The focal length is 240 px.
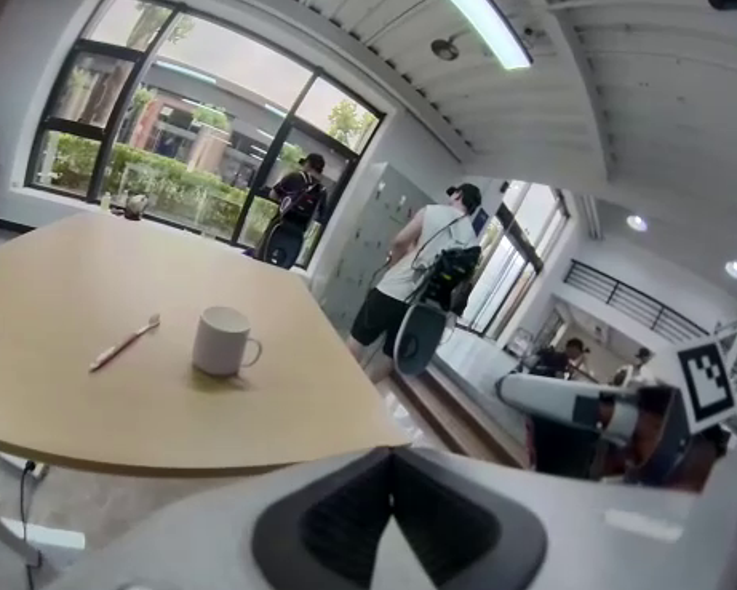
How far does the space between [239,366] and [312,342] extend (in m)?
0.24

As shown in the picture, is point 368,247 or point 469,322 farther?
point 469,322

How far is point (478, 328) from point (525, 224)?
255.3cm

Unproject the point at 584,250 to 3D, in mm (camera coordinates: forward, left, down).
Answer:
(5419, -6000, -1469)

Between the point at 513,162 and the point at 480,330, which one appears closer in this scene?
the point at 513,162

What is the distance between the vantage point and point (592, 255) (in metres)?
5.23

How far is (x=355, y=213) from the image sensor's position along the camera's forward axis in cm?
236.1

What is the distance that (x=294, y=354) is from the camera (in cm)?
49.6

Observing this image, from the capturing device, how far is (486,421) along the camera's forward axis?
1.78m

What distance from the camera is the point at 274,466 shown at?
0.24 metres

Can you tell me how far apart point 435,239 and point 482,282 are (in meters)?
3.90

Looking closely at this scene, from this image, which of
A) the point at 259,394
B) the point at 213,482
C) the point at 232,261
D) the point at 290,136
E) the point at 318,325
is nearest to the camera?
the point at 213,482

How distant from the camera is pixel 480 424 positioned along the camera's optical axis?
167.6 centimetres

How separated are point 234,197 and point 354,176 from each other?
130.4cm

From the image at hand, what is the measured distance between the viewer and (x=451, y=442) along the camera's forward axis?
1487mm

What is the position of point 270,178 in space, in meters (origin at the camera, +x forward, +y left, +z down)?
(2.386, 1.017, -1.245)

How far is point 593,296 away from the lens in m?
5.02
